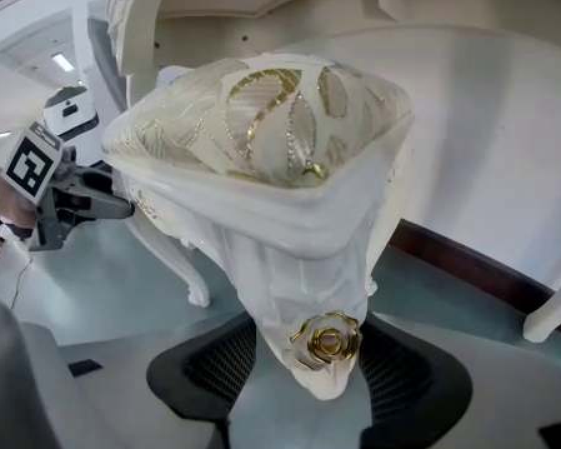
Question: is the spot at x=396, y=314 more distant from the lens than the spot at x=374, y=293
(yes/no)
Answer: no

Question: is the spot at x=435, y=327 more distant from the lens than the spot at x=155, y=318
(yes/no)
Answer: no

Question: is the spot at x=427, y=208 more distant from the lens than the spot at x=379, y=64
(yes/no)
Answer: yes

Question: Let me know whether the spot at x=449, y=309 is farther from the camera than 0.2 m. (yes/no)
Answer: yes

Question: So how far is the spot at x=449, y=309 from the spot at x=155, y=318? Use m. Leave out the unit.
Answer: 0.743

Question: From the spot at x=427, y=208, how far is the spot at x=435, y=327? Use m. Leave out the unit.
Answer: 0.277

